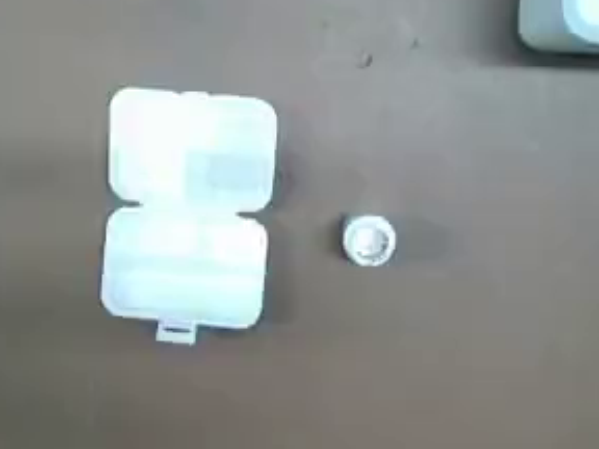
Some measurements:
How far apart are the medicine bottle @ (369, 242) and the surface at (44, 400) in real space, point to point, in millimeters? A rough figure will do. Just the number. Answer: 266
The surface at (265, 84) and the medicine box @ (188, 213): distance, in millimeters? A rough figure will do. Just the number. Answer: 100
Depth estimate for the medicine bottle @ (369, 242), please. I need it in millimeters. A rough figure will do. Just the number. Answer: 522
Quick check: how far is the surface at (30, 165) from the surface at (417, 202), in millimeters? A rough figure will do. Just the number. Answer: 267
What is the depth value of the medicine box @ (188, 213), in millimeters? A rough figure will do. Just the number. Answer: 543
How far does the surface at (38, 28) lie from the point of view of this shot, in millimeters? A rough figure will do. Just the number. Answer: 540
